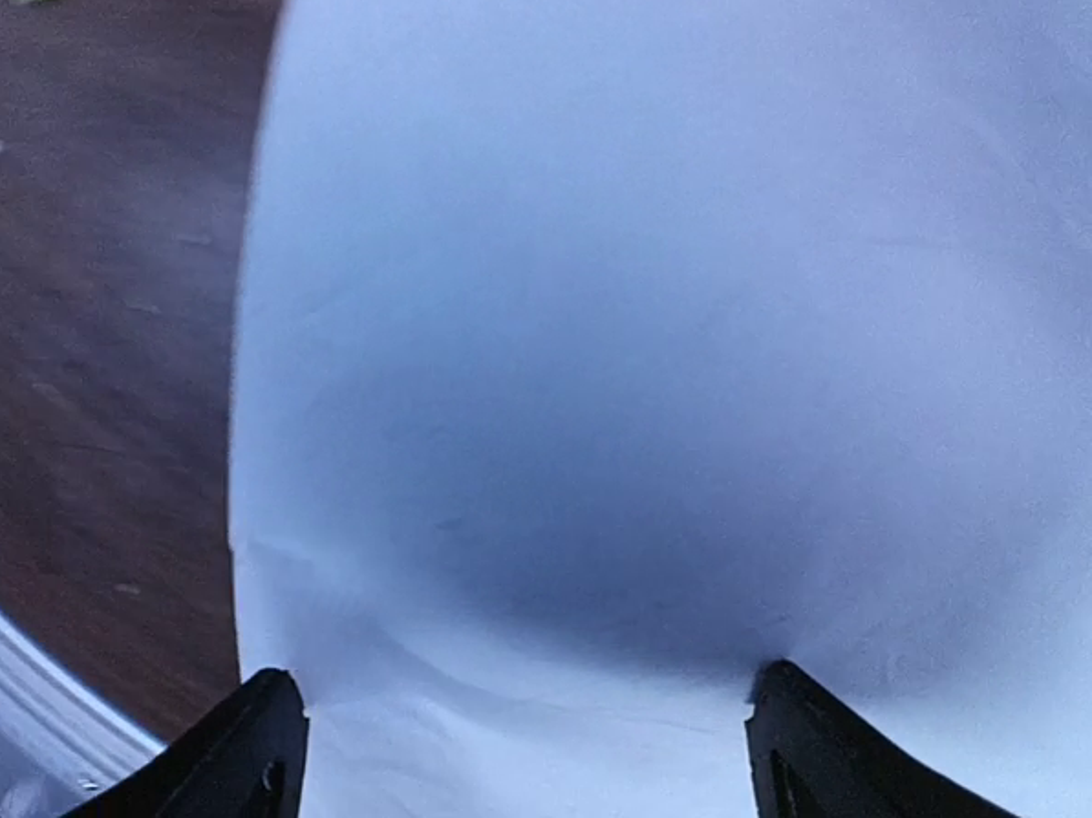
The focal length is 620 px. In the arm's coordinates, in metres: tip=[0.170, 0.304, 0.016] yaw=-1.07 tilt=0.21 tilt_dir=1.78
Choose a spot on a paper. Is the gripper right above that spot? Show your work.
Paper: pixel (653, 304)
Where the gripper would land: (532, 681)
Gap right in the picture ≈ 0.016 m
Gap up in the picture ≈ 0.067 m
Picture right, in the arm's axes = (cos(yaw), sin(yaw)) = (cos(-1.07), sin(-1.07)) = (0.480, -0.877)
Picture up, in the arm's axes = (-sin(yaw), cos(yaw)) = (0.877, 0.480)
Move = gap right × picture right + gap up × picture up = 0.016 × (0.480, -0.877) + 0.067 × (0.877, 0.480) = (0.066, 0.018) m
Target = tip + move = (0.170, 0.304) + (0.066, 0.018) = (0.236, 0.322) m
Length of the move = √(0.066² + 0.018²) = 0.068 m
Lined up (within 0.02 m)? 0.068 ≥ 0.02, so no
